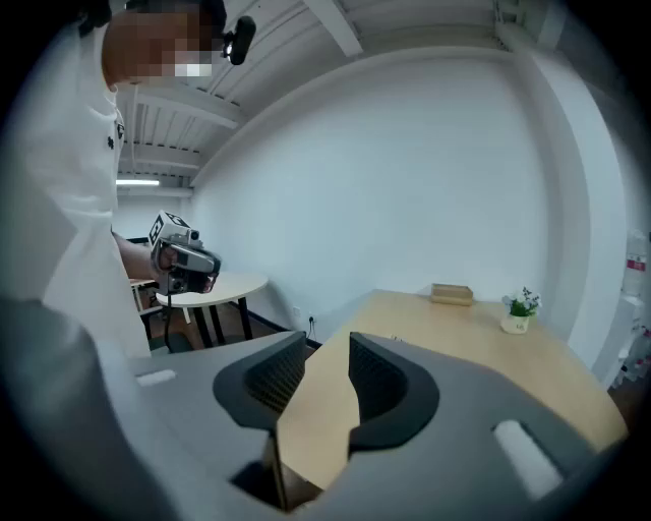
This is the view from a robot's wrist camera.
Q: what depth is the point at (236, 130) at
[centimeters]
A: Approx. 165.2 cm
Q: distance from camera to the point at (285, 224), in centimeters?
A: Approx. 145.6 cm
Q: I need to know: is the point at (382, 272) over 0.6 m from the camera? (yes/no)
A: Yes
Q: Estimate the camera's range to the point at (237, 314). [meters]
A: Approx. 2.129 m
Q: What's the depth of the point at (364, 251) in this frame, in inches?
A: Approx. 42.1 in
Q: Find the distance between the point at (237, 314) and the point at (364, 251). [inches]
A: Approx. 85.9 in
